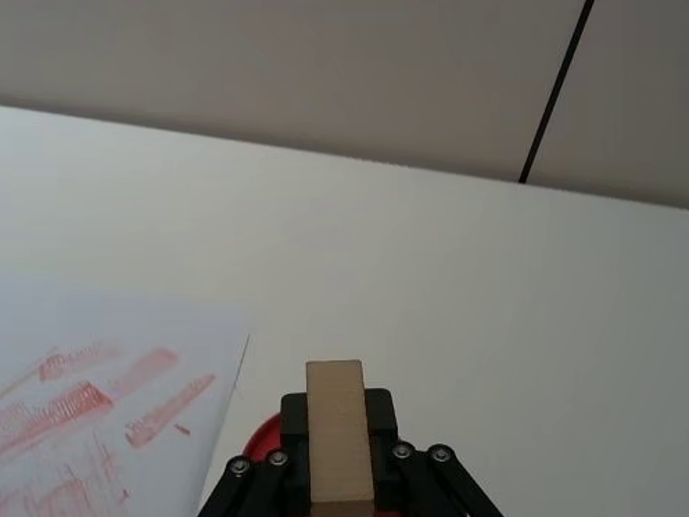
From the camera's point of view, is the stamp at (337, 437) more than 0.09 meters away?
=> yes
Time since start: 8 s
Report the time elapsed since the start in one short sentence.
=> 8 seconds have elapsed since the start.
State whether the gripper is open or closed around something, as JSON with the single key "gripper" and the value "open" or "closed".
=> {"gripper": "closed"}
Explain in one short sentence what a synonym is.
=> A synonym is a word that means the same or nearly the same as another word.
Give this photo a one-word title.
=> Robotics
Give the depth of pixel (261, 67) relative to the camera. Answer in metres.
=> 0.324 meters
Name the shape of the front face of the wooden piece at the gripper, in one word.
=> Rectangle
